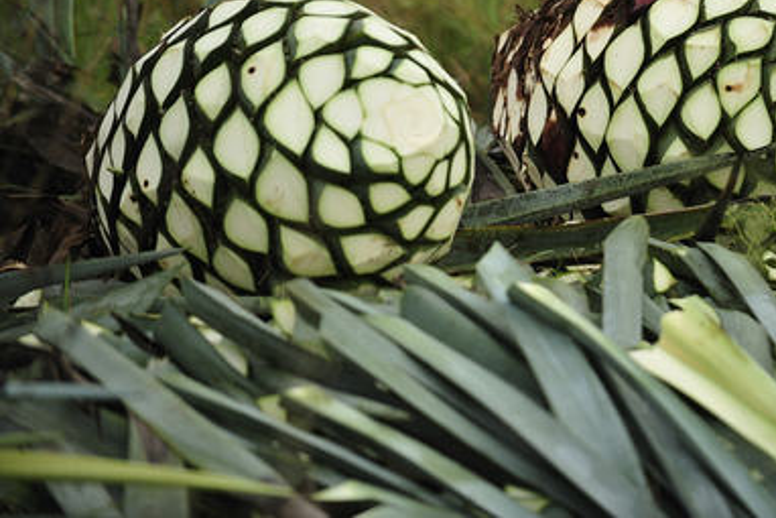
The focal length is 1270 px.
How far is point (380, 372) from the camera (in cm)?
142.3
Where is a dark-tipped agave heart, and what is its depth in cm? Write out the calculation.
Location: (285, 145)
Endpoints: (86, 157), (472, 137)
Apparent size = √((472 - 86)² + (157 - 137)²) = 387 px
True size ≈ 49.7 cm
Depth = focal length · true size / apparent size = 1270 · 49.7 / 387 = 163.1 cm
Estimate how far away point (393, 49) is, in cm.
167.9
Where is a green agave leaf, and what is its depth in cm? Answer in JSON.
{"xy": [596, 189], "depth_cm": 176.1}
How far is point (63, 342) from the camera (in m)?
1.433
